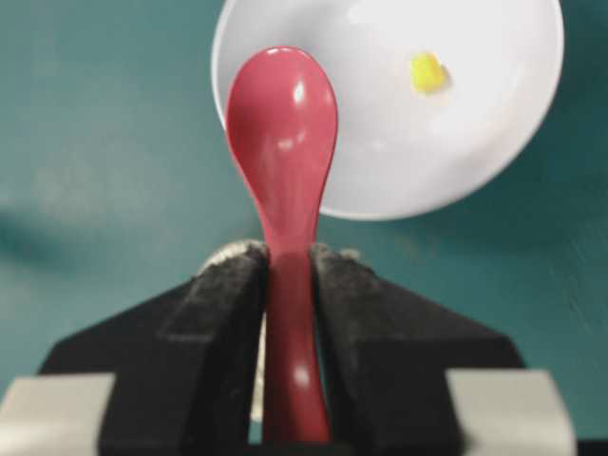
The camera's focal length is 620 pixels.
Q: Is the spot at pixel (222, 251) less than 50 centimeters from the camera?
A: Yes.
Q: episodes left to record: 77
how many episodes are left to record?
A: 77 episodes
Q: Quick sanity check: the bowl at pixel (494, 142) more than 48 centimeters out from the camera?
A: No.
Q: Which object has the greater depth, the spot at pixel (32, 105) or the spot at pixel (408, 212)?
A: The spot at pixel (32, 105).
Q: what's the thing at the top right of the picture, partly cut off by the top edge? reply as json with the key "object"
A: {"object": "white bowl"}
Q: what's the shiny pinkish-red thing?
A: a spoon
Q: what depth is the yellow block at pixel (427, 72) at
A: 30.3 centimeters.
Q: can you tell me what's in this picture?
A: a black gripper is holding a pink-red spoon over a teal surface, next to a white bowl with a small yellow piece in it.
